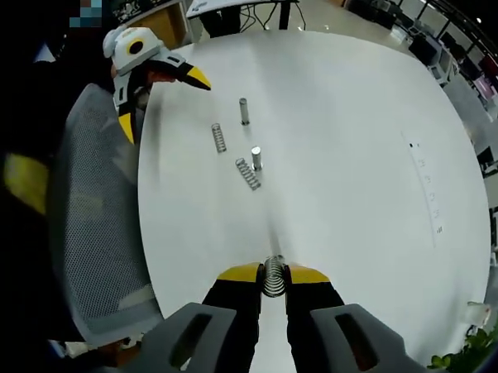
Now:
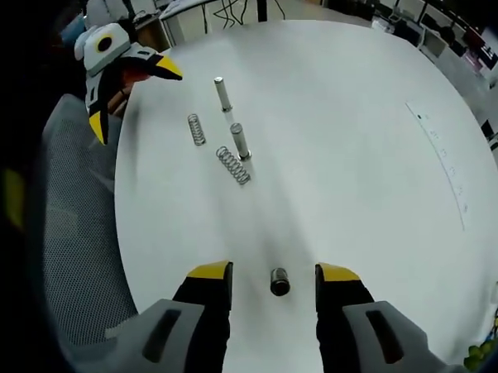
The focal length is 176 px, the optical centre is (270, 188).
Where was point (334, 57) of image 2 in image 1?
[345, 80]
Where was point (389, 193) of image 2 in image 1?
[369, 211]
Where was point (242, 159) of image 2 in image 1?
[255, 169]
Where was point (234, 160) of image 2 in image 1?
[249, 170]
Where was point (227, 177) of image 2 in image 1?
[241, 182]
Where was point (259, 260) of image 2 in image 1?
[260, 251]
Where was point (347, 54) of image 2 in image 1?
[357, 78]
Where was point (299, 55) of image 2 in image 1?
[314, 75]
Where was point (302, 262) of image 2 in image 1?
[292, 256]
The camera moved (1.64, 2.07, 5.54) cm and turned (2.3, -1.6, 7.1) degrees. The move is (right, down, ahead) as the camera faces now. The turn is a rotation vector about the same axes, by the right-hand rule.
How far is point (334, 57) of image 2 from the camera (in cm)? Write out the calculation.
Same point in image 1: (345, 80)
Lens distortion: too large to triangulate
Depth ≈ 29.0 cm
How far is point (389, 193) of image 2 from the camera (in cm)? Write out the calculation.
Same point in image 1: (369, 211)
Lens distortion: too large to triangulate
Depth ≈ 19.7 cm
